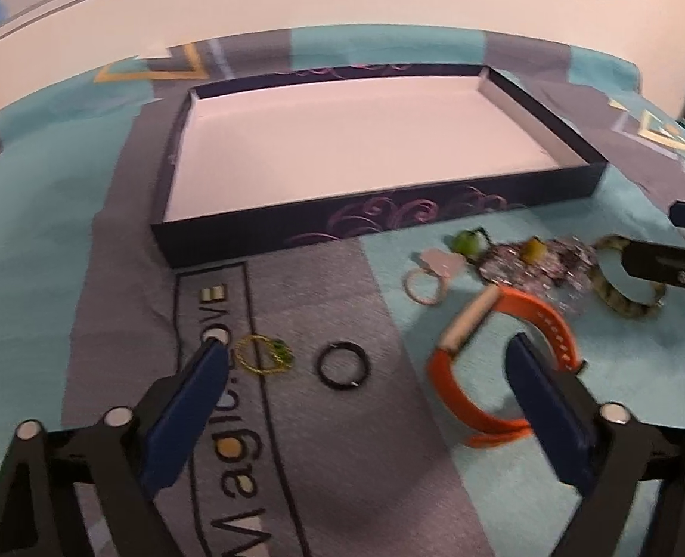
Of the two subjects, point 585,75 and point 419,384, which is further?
point 585,75

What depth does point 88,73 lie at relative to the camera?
0.31 m

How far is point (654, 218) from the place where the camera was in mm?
211

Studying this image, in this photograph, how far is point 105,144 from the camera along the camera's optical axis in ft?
0.91

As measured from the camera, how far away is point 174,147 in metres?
0.22

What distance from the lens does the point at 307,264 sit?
19.0 centimetres

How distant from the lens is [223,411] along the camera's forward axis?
0.14 meters

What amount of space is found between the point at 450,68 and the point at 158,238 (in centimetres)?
30.8

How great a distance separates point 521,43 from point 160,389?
21.63 inches

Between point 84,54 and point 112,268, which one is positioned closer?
point 112,268

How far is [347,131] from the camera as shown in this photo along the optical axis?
26.9 centimetres

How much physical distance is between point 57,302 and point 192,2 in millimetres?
342

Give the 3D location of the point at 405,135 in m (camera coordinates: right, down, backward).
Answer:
(0.048, -0.110, -0.266)

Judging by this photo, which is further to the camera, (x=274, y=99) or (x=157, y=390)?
(x=274, y=99)

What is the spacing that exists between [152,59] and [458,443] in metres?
0.45

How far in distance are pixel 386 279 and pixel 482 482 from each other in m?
0.11

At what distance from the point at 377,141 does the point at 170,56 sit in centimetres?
27.1

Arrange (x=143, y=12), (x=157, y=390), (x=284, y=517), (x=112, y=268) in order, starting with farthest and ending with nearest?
(x=143, y=12) > (x=112, y=268) > (x=284, y=517) > (x=157, y=390)

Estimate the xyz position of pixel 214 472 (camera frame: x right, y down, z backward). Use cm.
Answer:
(-5.0, 7.6, -12.2)

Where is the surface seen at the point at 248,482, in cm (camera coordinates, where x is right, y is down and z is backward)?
(-3.6, 7.8, -12.1)

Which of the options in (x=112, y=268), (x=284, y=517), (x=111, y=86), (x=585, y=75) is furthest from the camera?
(x=585, y=75)

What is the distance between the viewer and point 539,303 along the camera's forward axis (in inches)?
5.95

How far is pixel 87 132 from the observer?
0.987 ft
